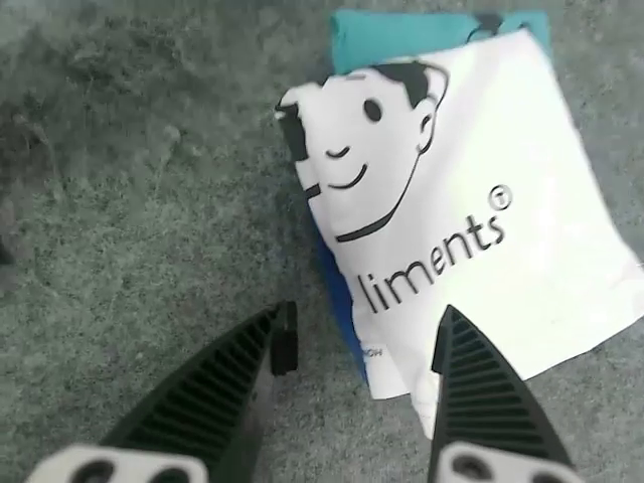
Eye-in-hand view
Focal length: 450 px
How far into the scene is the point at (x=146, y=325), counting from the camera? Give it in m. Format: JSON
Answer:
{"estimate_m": 0.222}
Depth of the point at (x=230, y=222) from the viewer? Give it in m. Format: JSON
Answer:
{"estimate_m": 0.239}
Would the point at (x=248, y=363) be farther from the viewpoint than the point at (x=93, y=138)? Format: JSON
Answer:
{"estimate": false}
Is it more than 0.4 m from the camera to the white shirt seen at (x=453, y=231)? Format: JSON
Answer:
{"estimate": false}
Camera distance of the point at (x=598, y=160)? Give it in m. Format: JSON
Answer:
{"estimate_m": 0.319}
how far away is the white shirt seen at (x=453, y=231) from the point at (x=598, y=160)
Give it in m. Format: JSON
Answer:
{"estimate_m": 0.180}
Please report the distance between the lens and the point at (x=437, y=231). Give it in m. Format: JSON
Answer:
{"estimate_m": 0.205}
